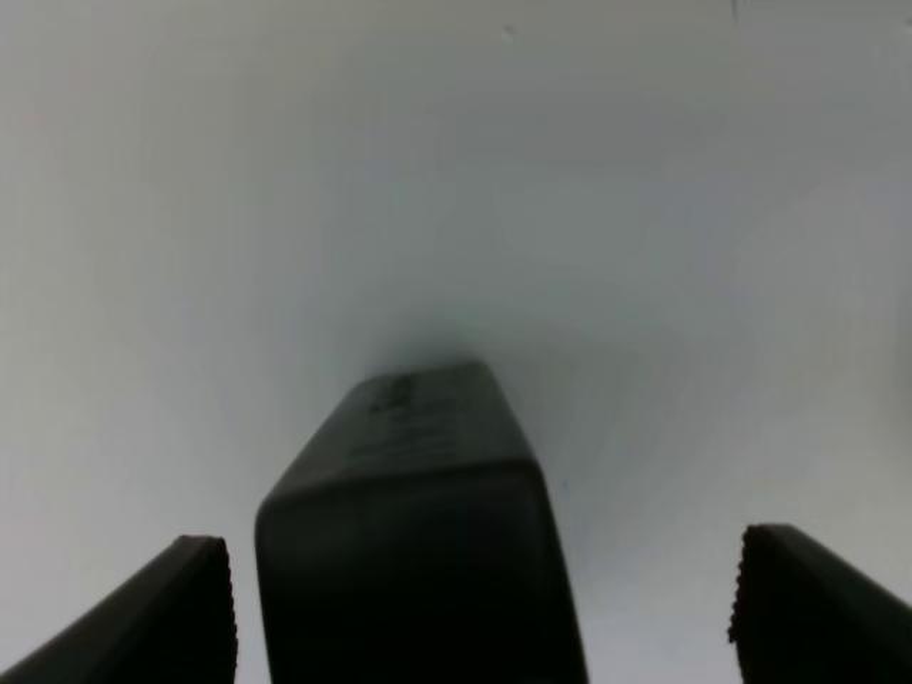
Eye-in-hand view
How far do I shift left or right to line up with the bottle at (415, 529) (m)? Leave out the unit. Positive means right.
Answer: -0.009
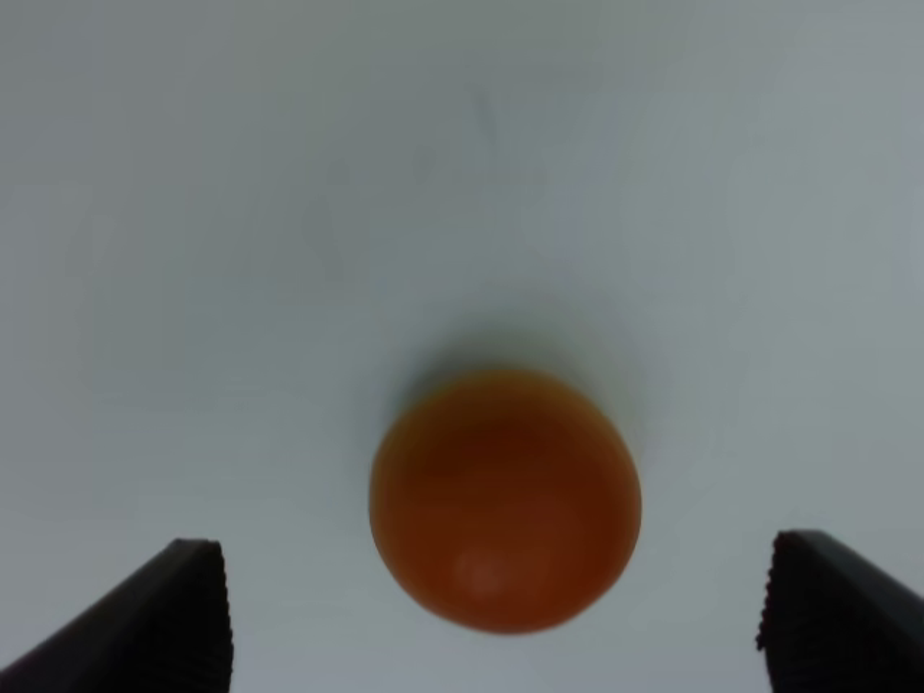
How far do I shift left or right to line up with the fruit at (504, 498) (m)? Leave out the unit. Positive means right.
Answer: +0.005
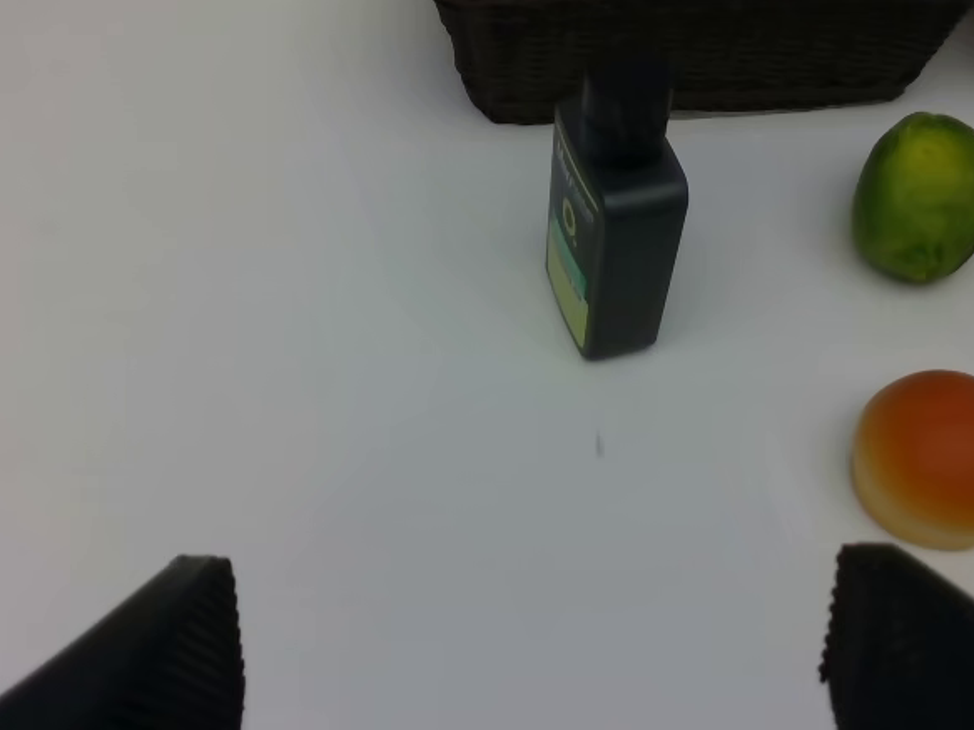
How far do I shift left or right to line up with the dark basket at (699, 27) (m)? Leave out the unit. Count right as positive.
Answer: +0.087
